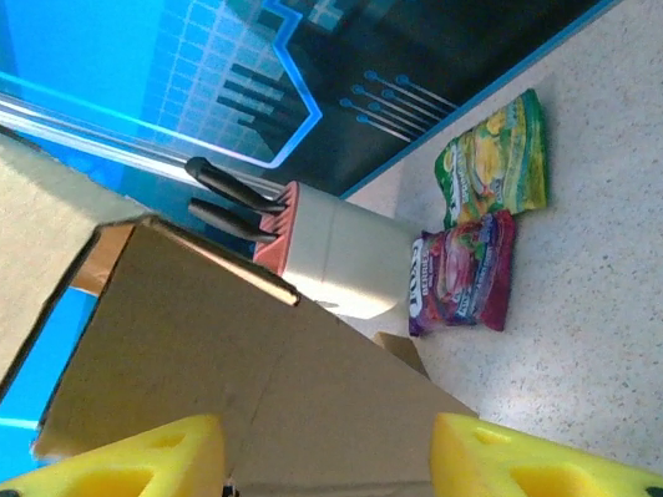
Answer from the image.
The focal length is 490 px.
> Which sits closer to the camera, the spot at pixel (x=644, y=219) or the spot at pixel (x=507, y=204), in this frame?
spot at pixel (x=644, y=219)
> For my depth test, please say which of the spot at pixel (x=5, y=232) and the spot at pixel (x=367, y=324) is the farther object.
spot at pixel (x=367, y=324)
> For the log: distance between the spot at pixel (x=462, y=350) and the spot at pixel (x=367, y=324), in inches?
9.1
> Which of the spot at pixel (x=368, y=96) or the spot at pixel (x=462, y=350) is the shorter distance from the camera?
spot at pixel (x=462, y=350)
> Is the spot at pixel (x=61, y=87) less than 24 in out from the lens?
no
